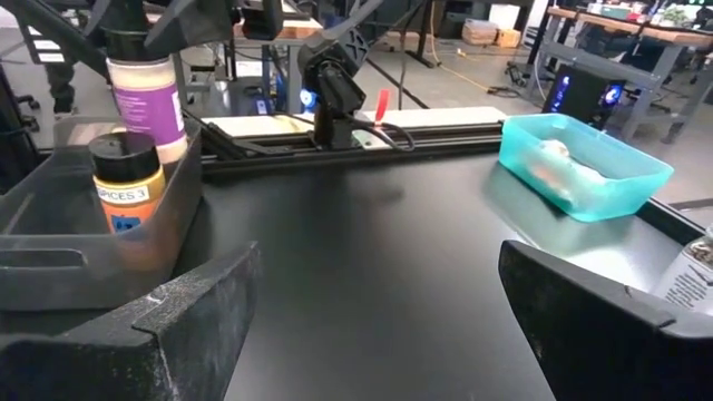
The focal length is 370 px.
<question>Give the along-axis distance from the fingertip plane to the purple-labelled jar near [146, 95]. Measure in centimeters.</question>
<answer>20.1 centimeters.</answer>
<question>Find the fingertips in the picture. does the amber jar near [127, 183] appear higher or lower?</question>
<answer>Higher.</answer>
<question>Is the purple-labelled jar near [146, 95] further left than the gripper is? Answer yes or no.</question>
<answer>Yes.</answer>
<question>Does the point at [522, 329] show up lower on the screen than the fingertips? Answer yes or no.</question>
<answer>Yes.</answer>
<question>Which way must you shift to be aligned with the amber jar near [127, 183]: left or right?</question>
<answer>Left.</answer>
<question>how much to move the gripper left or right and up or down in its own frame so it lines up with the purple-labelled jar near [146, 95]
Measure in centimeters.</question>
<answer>17.7 centimeters left / 3.1 centimeters up.</answer>
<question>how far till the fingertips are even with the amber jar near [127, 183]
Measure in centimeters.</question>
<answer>15.7 centimeters.</answer>
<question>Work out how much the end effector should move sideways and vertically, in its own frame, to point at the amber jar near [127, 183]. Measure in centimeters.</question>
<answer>17.8 centimeters left / 2.8 centimeters down.</answer>
